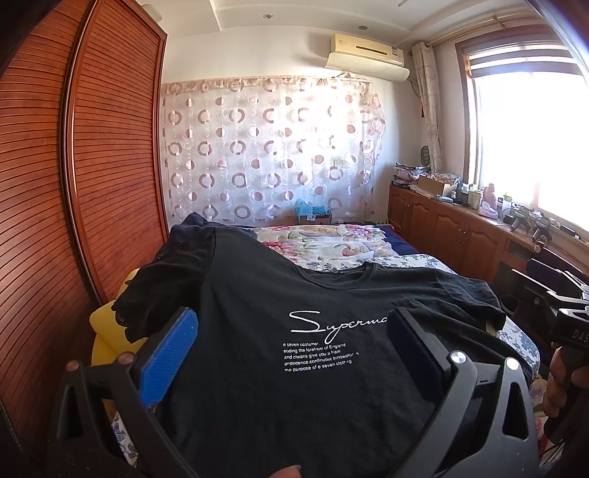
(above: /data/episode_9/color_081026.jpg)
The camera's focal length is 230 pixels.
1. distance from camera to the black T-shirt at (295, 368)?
around 0.26 m
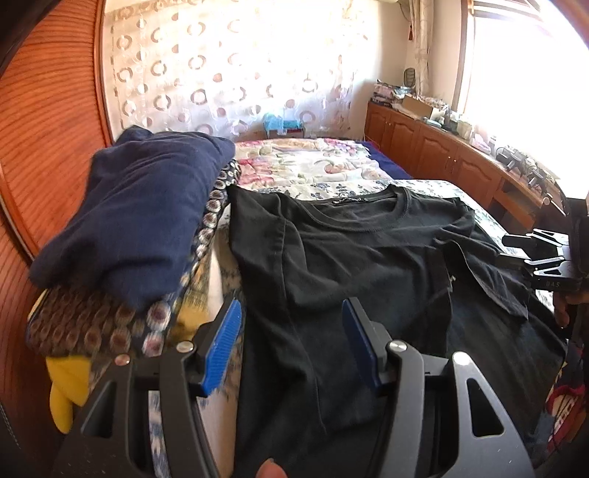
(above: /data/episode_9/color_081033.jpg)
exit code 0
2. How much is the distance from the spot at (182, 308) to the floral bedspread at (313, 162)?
around 1.06 m
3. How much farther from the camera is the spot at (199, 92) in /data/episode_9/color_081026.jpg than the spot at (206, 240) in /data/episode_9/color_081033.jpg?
1.50 m
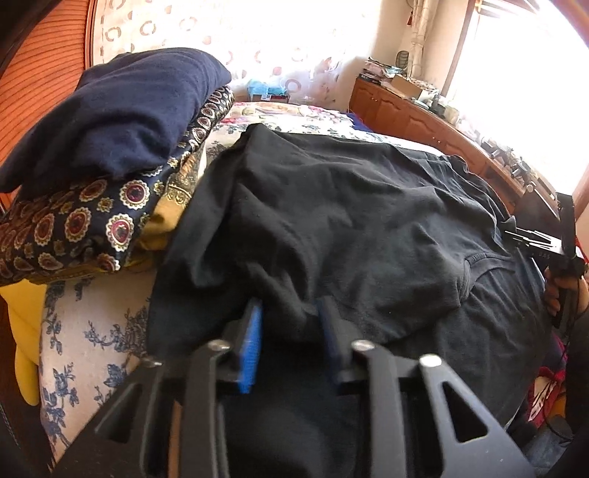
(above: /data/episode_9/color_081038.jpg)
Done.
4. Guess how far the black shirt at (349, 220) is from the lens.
around 0.17 m
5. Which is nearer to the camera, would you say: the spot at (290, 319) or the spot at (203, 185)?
the spot at (290, 319)
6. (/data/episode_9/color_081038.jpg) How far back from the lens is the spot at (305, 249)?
around 0.14 m
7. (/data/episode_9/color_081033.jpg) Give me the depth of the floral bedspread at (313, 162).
around 1.08 m
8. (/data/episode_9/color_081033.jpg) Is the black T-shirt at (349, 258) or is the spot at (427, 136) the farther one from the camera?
the spot at (427, 136)
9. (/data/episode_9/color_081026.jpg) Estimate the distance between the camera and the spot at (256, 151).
around 1.99 m
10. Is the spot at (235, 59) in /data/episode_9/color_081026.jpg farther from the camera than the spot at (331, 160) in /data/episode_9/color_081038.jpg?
yes
